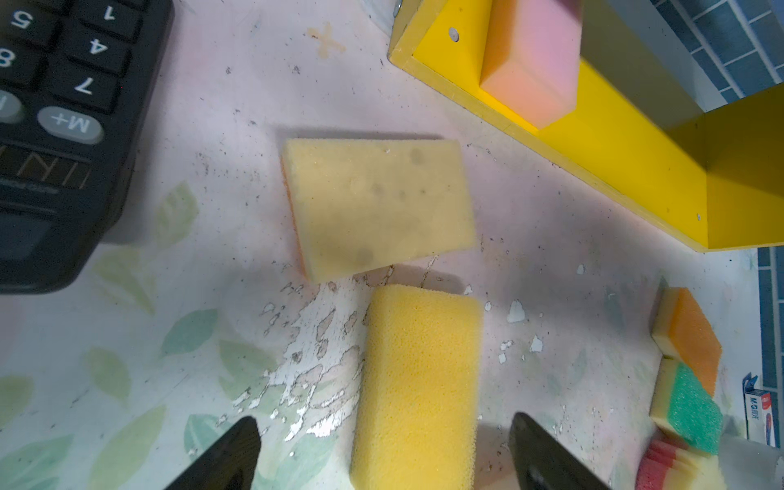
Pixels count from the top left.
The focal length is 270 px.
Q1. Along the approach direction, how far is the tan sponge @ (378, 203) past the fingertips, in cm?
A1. 9.4 cm.

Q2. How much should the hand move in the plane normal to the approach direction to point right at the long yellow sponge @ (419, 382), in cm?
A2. Right by 2.3 cm, down by 3.6 cm.

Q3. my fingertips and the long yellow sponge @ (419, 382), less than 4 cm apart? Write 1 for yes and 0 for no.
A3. 0

